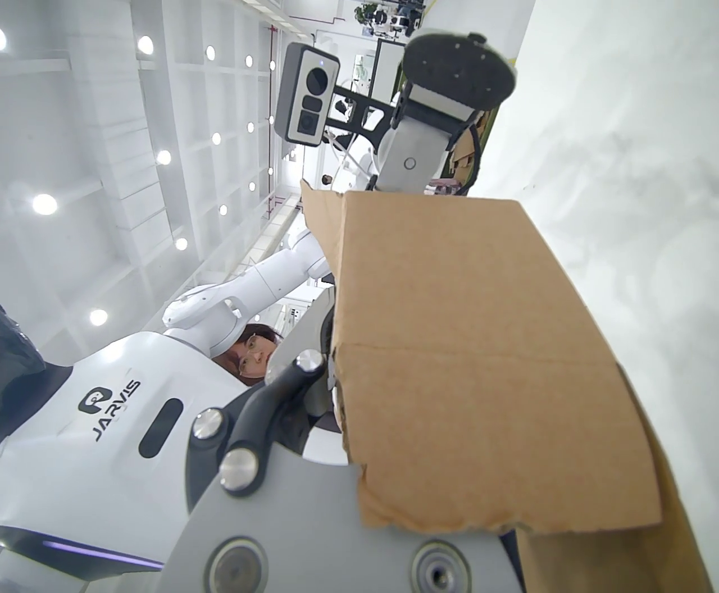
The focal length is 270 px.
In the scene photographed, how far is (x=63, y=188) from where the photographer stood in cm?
341.4

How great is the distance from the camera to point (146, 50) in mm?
3769

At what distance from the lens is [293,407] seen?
0.07m

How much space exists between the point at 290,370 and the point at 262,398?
0.037 feet

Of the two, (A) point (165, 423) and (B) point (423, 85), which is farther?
(A) point (165, 423)

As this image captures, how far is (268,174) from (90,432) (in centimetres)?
775.0

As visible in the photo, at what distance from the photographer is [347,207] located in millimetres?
110

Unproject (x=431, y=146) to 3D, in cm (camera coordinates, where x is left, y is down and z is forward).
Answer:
(-5.6, -9.6, 18.6)

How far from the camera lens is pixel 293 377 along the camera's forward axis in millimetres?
78

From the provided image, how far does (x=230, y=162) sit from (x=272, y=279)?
21.591ft

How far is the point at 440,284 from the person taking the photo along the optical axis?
0.273ft

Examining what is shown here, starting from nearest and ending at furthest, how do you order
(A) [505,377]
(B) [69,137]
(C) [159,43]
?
1. (A) [505,377]
2. (B) [69,137]
3. (C) [159,43]

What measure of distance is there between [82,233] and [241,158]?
3578 mm

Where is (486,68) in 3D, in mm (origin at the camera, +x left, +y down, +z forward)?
(-64, -101, 121)

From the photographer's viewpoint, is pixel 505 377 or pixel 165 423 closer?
pixel 505 377

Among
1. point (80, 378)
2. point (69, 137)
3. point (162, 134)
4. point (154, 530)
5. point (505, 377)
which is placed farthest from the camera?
point (162, 134)

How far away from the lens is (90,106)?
3.36 metres

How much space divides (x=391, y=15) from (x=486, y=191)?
5118 mm

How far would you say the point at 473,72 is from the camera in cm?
12.4

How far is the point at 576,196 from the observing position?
0.29 metres

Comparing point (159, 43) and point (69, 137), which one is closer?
point (69, 137)

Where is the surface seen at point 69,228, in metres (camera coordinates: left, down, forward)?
(4.068, -0.757, 3.579)

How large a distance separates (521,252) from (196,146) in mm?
6336
